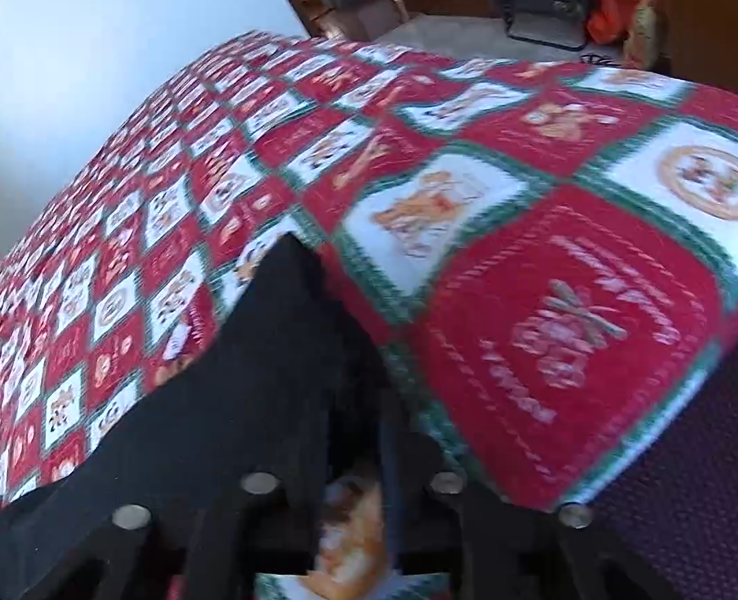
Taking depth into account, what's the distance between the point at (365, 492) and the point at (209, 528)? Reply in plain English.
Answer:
~5.9cm
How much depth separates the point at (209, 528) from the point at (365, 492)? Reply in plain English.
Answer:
The point at (365, 492) is 5.1cm farther back.
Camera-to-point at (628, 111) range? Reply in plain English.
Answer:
18.0cm or so.
